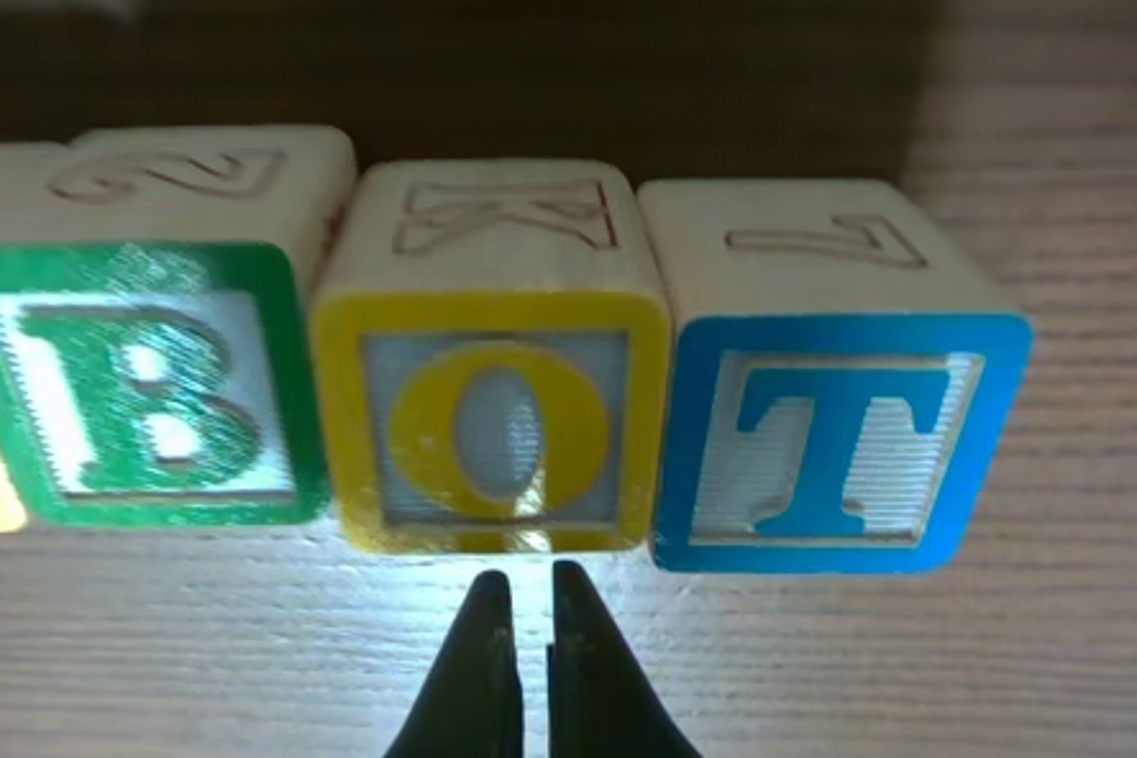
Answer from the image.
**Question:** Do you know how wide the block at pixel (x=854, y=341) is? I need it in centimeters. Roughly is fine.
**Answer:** It measures about 3 cm.

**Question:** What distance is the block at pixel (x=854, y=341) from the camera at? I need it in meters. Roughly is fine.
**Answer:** 0.07 m.

